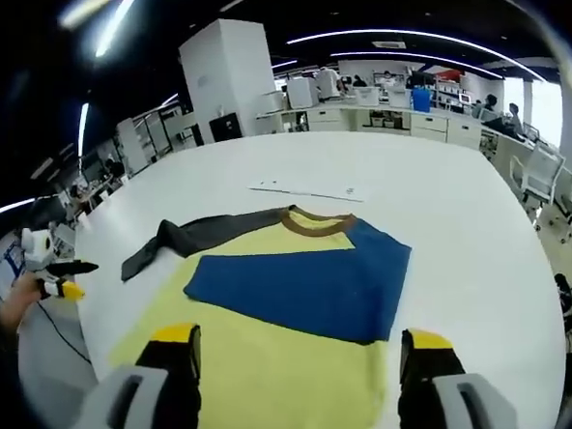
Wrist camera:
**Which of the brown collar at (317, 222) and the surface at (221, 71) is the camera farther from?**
surface at (221, 71)

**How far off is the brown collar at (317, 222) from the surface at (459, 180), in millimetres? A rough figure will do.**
412

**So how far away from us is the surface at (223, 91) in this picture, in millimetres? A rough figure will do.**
2490

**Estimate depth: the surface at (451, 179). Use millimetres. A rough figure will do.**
392

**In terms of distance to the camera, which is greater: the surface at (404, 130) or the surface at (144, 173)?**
surface at (404, 130)

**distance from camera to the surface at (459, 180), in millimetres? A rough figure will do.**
383

